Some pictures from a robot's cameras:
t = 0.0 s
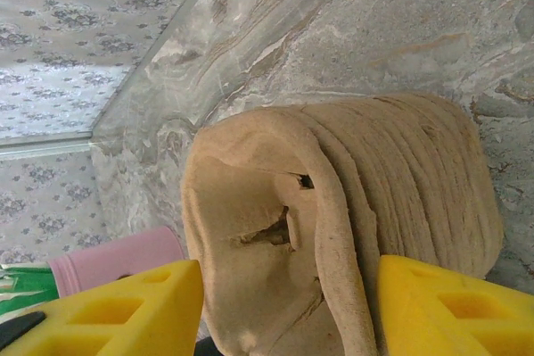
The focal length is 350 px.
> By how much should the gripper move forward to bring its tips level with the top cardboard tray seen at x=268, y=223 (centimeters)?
roughly 7.3 centimetres
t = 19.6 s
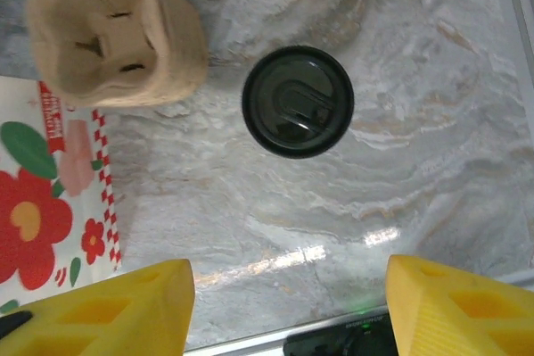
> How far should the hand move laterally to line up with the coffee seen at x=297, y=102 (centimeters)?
right by 0.8 centimetres
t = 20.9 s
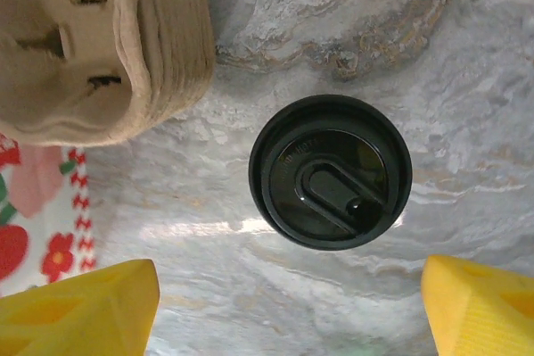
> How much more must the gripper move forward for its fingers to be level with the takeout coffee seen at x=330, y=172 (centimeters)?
roughly 8.4 centimetres
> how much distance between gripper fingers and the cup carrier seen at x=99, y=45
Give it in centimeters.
roughly 18.4 centimetres
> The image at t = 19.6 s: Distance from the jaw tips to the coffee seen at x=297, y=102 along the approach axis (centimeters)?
roughly 18.0 centimetres
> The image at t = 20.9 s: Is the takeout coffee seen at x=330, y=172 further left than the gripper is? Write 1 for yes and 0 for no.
0
